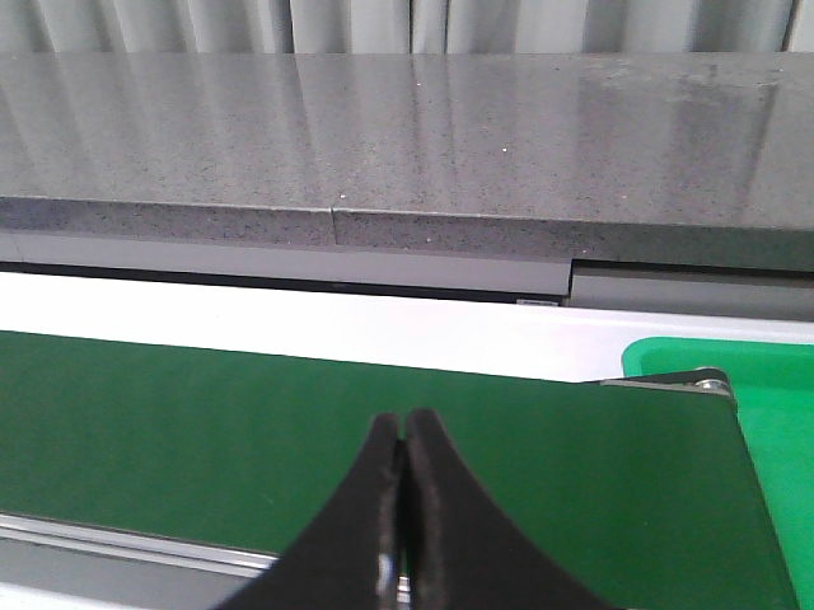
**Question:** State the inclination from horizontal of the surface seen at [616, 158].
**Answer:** 0 deg.

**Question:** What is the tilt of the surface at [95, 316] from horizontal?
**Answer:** 0 deg.

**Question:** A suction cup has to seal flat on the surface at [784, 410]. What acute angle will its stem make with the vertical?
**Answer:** 0 deg.

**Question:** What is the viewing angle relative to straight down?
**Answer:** 56 deg.

